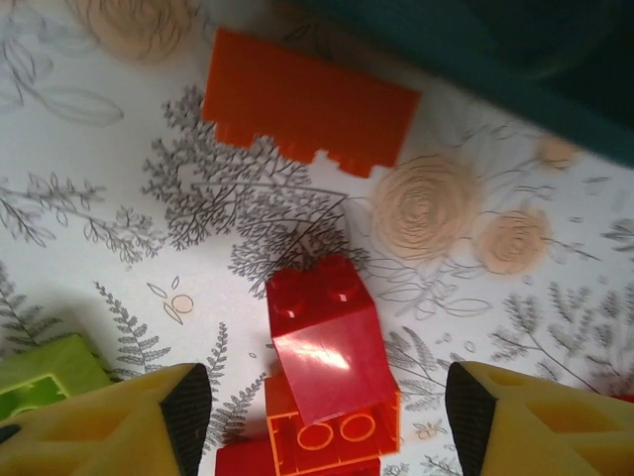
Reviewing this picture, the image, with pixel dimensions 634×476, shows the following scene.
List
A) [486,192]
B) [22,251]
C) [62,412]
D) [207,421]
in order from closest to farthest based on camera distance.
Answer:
[62,412]
[207,421]
[22,251]
[486,192]

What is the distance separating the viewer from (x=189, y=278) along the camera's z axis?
13.1cm

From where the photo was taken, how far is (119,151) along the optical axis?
112 mm

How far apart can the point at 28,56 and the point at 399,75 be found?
0.337 feet

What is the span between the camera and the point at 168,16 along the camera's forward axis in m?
0.10

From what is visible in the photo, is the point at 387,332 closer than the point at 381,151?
No

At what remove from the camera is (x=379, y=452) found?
146 mm

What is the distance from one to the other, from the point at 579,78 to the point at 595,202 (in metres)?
0.06

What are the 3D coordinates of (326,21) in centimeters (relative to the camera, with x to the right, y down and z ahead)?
(0.2, -6.2, 10.9)

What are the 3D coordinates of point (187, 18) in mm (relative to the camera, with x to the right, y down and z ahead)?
(-36, -60, 103)

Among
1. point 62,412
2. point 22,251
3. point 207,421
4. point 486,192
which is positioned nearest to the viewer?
point 62,412

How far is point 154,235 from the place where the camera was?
124mm

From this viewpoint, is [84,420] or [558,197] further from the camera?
[558,197]

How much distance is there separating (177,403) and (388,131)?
0.246ft

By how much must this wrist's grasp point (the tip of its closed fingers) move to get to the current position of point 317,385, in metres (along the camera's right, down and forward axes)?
(-0.003, 0.011, 0.025)

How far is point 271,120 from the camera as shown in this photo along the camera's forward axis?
0.285 ft

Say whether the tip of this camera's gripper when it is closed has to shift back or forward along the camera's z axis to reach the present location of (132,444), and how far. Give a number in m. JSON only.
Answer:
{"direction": "back", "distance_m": 0.034}

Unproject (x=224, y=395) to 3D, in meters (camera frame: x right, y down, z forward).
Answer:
(-0.038, 0.062, 0.152)

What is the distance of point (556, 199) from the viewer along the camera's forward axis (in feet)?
0.48

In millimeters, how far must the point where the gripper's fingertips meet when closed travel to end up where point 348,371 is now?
26

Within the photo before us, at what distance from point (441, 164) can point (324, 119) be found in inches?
2.35

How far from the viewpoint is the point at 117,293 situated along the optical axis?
12.9 centimetres

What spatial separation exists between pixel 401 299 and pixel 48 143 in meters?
0.13

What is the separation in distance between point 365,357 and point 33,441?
0.269 feet

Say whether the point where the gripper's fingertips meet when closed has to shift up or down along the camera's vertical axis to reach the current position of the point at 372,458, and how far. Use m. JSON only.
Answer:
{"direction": "down", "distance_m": 0.049}

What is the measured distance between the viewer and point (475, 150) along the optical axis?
0.13 m

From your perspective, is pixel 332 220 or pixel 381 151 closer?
pixel 381 151
